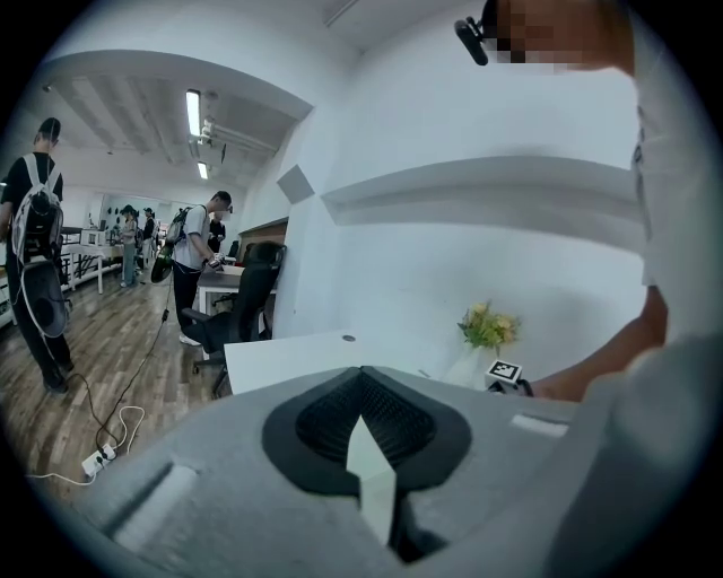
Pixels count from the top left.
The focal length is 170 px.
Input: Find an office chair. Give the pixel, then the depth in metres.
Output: [244, 304], 0.91 m
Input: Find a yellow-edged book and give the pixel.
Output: There isn't a yellow-edged book in this view.
